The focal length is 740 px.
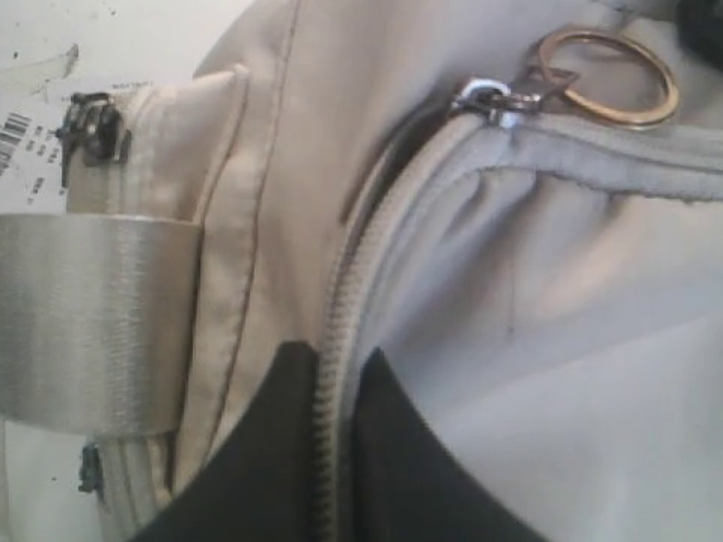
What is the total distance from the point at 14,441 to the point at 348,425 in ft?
0.621

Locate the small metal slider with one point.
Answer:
(490, 101)

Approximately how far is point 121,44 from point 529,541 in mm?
283

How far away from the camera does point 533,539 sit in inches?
2.78

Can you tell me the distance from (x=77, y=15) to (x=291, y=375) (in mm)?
253

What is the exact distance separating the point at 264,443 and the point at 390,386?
2.2 cm

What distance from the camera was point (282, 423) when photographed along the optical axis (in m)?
0.092

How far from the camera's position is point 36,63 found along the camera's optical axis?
28.7 cm

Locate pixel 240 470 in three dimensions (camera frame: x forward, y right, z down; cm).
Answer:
(8.2, -1.3, 2.1)

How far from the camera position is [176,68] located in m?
0.302

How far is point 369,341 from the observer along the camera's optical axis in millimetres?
107

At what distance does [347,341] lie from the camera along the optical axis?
10.7cm

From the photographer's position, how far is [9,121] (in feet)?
0.903

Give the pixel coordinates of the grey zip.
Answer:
(330, 300)

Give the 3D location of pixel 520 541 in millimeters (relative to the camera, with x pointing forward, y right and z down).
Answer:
(72, 14, 24)

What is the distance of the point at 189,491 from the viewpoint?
0.079 meters
